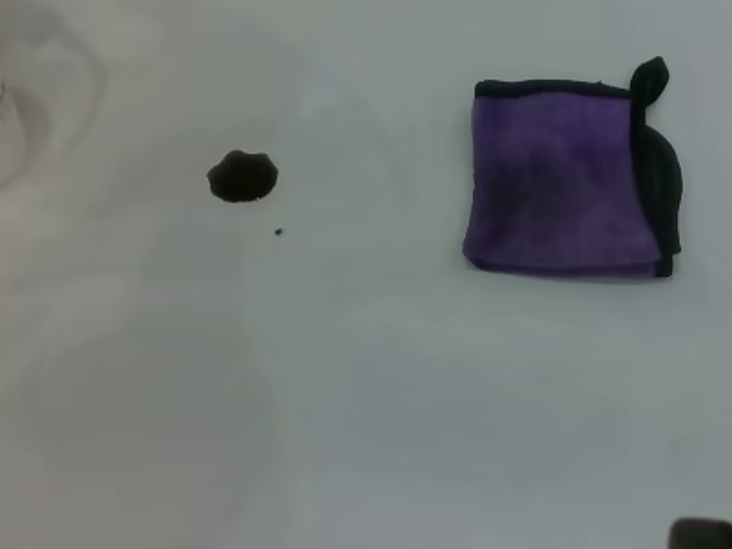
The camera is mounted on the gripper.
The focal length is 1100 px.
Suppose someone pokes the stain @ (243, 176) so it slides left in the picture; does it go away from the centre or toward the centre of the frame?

Away from the centre

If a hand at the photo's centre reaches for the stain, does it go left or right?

Left

